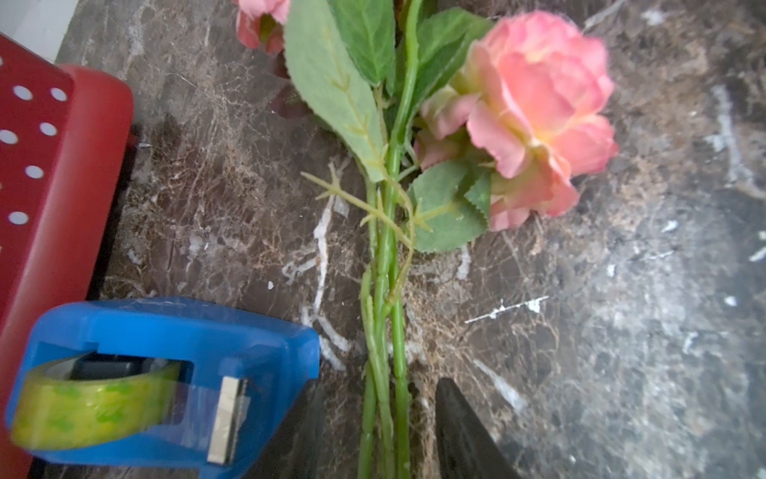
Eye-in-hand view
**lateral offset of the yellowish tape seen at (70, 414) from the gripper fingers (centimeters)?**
Left: 10.2 cm

